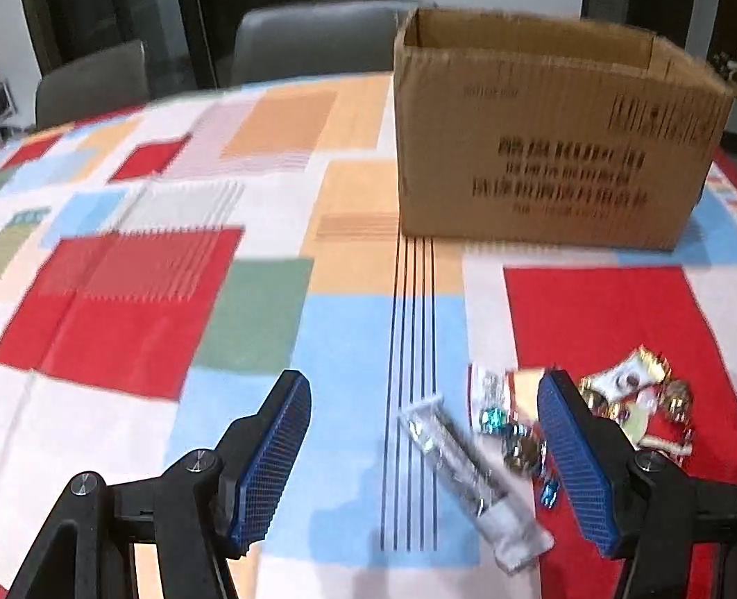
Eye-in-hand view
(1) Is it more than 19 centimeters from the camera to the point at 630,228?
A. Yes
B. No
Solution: A
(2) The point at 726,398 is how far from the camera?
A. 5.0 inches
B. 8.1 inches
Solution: B
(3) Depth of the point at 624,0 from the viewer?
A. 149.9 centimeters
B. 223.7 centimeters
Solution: B
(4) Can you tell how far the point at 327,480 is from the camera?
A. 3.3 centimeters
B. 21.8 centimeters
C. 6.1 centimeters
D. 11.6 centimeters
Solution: B
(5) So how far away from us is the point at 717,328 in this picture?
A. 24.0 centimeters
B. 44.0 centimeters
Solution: A
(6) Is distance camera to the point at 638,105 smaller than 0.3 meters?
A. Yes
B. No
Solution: A
